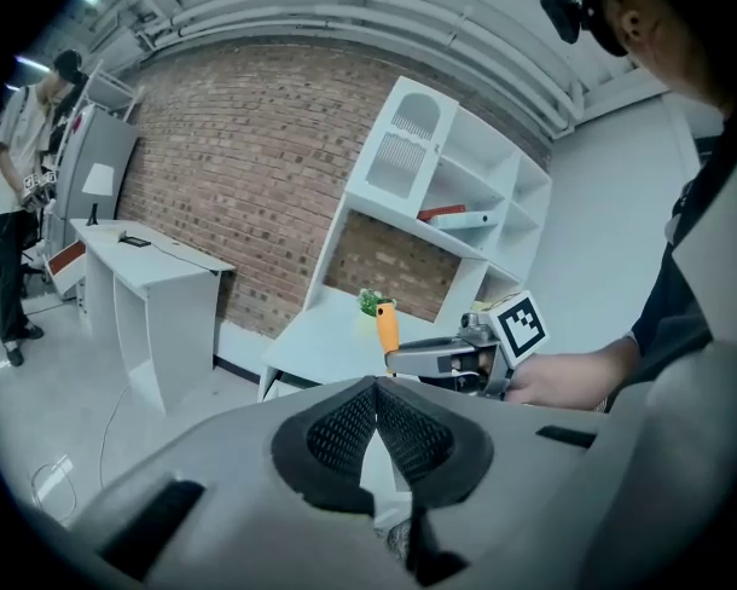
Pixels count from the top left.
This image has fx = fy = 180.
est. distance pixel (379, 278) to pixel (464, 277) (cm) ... 46.7
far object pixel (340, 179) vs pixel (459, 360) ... pixel (340, 179)
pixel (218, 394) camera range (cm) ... 87.0
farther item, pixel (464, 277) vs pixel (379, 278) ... pixel (379, 278)
